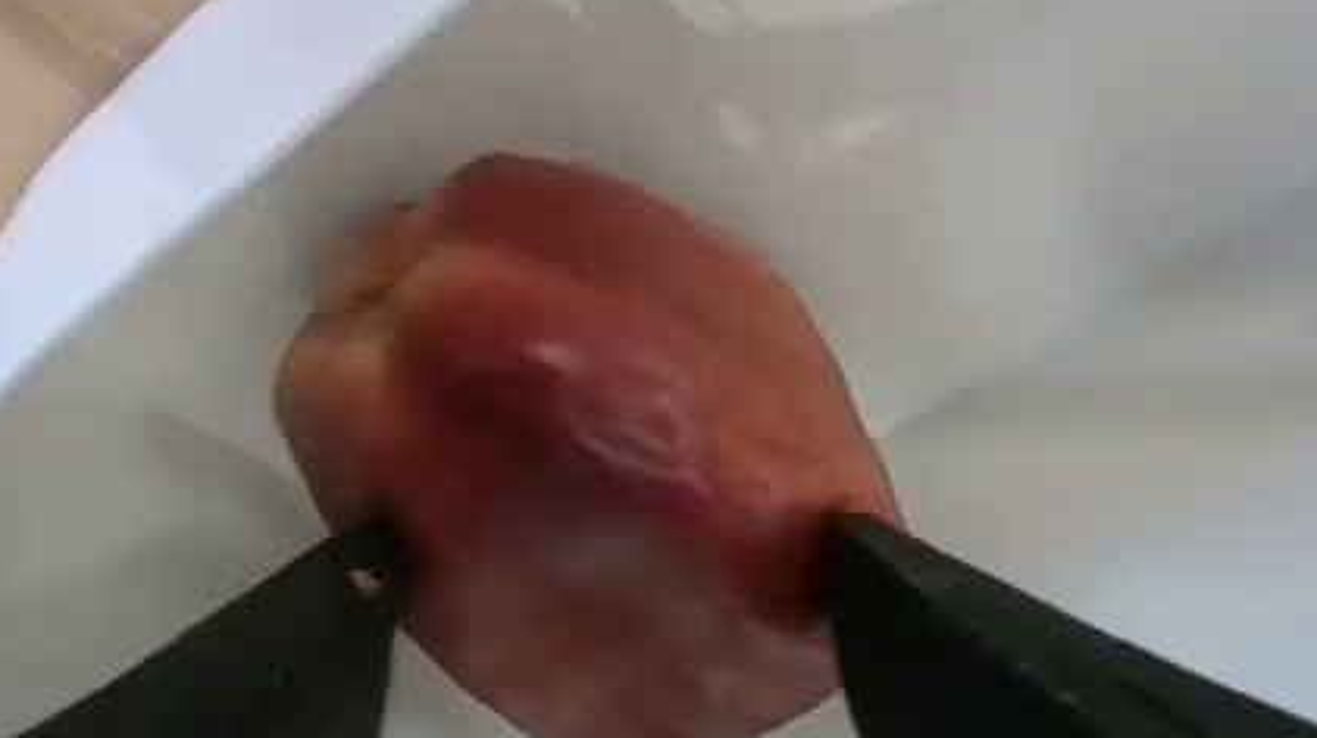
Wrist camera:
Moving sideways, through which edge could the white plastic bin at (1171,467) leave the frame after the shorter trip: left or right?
right

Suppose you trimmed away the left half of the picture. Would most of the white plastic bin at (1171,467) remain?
yes

